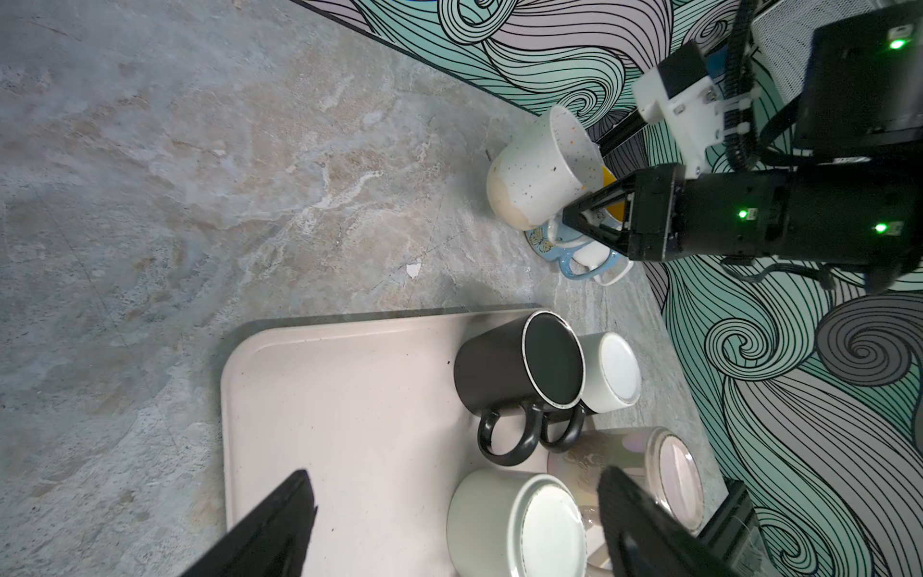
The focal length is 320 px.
need to line up on the white mug seen at (546, 169), how much each way
A) 8.8cm to the left; 5.2cm up
B) 8.8cm to the right; 5.2cm up
C) 8.8cm to the right; 5.2cm down
D) 8.8cm to the left; 5.2cm down
B

Looking at this frame, how far are the fingertips from the black handle seen at (524, 449)?
A) 10.5cm
B) 18.0cm
B

Relative to my gripper, is the black mug seen at (520, 365) on the left or the right?
A) right
B) left
A

What is the projected distance from the fingertips to the white mug seen at (546, 169) along the approach direction?
A) 25.3cm
B) 12.8cm
A

